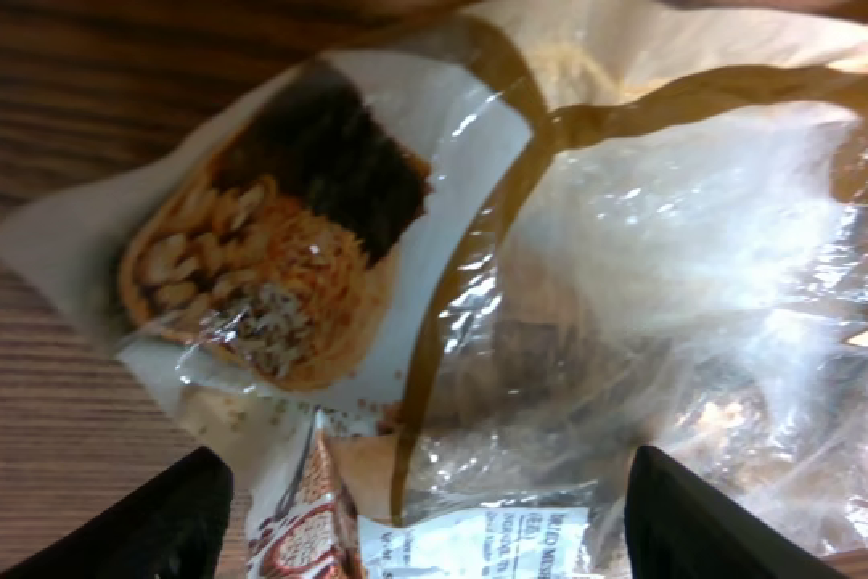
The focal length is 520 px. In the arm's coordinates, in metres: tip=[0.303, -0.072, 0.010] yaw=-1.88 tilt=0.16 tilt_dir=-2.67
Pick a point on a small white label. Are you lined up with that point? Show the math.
Small white label: pixel (476, 539)
Spot straight below the gripper: (416, 475)
Error right in the image ≈ 0.008 m
Error up in the image ≈ -0.003 m
Image right, in the arm's axes = (cos(yaw), sin(yaw)) = (cos(-1.88), sin(-1.88)) = (-0.304, -0.953)
Image up, in the arm's axes = (-sin(yaw), cos(yaw)) = (0.953, -0.304)
Move = error right * image right + error up * image up = 0.008 * (-0.304, -0.953) + (-0.003) * (0.953, -0.304) = (-0.005, -0.007) m
Target = tip + move = (0.303, -0.072) + (-0.005, -0.007) = (0.298, -0.079) m
Length of the move = sqrt((-0.005)^2 + (-0.007)^2) = 0.009 m
Lined up (within 0.02 m)? 0.009 < 0.02, so yes
